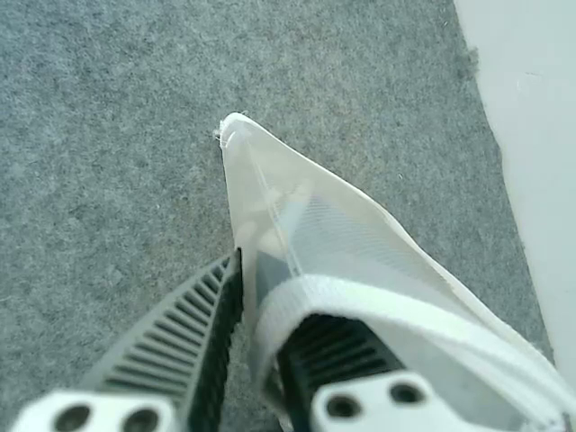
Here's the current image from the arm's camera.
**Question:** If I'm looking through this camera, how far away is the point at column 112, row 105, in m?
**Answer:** 0.240 metres

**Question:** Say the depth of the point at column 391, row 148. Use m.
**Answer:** 0.339 metres

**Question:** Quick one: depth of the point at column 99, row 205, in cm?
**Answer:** 23.3 centimetres

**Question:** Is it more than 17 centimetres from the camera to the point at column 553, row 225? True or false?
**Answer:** true

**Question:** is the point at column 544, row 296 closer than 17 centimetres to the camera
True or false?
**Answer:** false

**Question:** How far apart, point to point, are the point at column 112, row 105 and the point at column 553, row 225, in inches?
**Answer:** 16.0 inches

